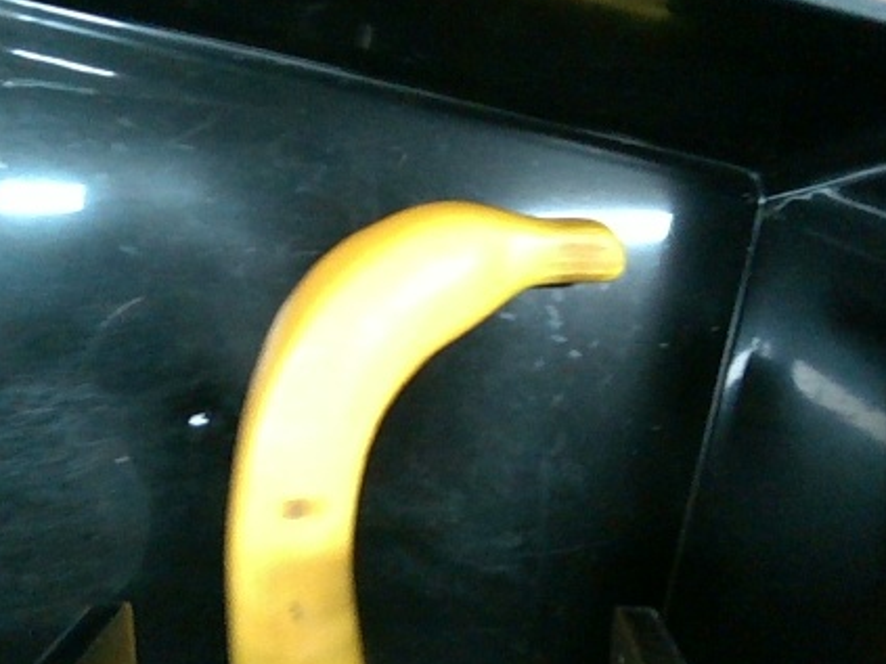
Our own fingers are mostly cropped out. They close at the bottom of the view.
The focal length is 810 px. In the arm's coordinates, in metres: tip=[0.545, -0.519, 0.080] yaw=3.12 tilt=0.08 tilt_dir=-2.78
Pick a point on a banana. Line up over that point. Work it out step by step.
Banana: pixel (323, 445)
Where the gripper would land: (370, 541)
Offset right in the image ≈ -0.011 m
Offset up in the image ≈ 0.037 m
Image right, in the arm's axes = (cos(yaw), sin(yaw)) = (cos(3.12), sin(3.12)) = (-1.000, 0.022)
Image up, in the arm's axes = (-sin(yaw), cos(yaw)) = (-0.022, -1.000)
Move = offset right · image right + offset up · image up = -0.011 · (-1.000, 0.022) + 0.037 · (-0.022, -1.000) = (0.010, -0.037) m
Goal = tip + move = (0.545, -0.519) + (0.010, -0.037) = (0.555, -0.556) m
Length of the move = √(0.010² + (-0.037)²) = 0.038 m
Lined up to begin with (within 0.02 m)? 0.038 ≥ 0.02, so no
